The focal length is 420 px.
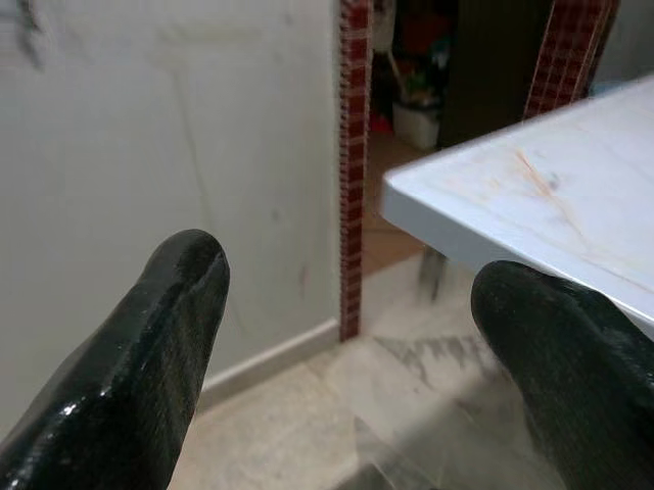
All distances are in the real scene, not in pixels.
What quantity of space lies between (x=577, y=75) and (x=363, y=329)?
3.283ft

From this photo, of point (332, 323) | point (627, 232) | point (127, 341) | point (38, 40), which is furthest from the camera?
point (332, 323)

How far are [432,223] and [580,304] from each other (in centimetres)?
30.5

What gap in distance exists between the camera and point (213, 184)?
77.4 centimetres

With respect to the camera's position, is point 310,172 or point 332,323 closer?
point 310,172

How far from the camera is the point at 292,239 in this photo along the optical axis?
2.997 ft

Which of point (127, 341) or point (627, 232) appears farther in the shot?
point (627, 232)

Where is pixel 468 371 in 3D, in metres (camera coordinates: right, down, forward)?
(0.355, 0.326, 1.058)

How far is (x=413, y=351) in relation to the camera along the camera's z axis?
111.8cm

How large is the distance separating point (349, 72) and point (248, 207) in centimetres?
32.5

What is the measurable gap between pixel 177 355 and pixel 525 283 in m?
0.071

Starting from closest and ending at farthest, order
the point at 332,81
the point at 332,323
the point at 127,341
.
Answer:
1. the point at 127,341
2. the point at 332,81
3. the point at 332,323

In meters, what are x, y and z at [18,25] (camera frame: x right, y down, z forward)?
(-0.387, -0.273, 0.522)

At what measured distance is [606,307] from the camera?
2.84 inches

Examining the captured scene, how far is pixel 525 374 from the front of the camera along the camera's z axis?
8.4cm

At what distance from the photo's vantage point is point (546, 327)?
7.7cm

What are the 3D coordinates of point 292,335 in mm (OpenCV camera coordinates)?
(-91, 232, 1050)

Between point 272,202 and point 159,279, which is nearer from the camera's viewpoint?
point 159,279

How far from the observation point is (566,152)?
1.555 feet

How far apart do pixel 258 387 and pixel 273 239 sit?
40.2 centimetres

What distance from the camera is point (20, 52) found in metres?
0.535

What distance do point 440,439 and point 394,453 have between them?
108mm

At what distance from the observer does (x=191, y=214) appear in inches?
30.45
